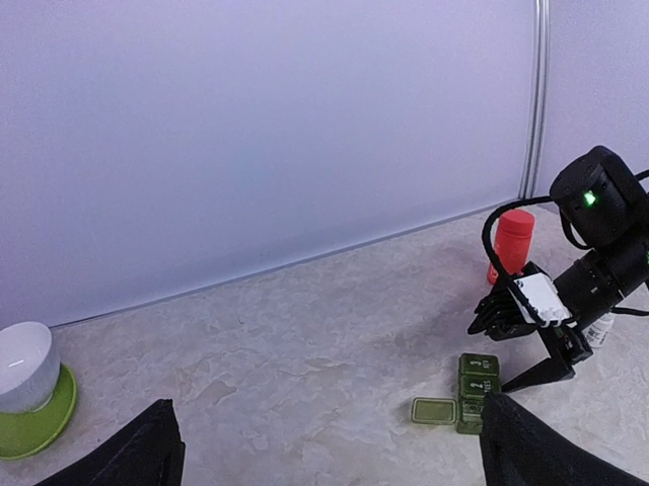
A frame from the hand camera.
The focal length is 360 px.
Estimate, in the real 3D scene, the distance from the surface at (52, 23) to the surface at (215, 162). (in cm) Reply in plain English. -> distance from the surface at (52, 23) to the surface at (215, 162) is roughly 30.4 cm
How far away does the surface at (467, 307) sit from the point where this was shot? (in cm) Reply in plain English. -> The range from the camera to the surface at (467, 307) is 44.3 cm.
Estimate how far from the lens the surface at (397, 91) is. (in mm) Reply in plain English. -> Along the camera's viewing axis, the surface at (397, 91) is 556 mm out.
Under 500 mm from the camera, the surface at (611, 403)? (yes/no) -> yes
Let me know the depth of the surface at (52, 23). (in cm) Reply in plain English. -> The camera sees the surface at (52, 23) at a depth of 28.9 cm.
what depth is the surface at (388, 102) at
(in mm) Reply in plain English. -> The estimated depth of the surface at (388, 102) from the camera is 558 mm.
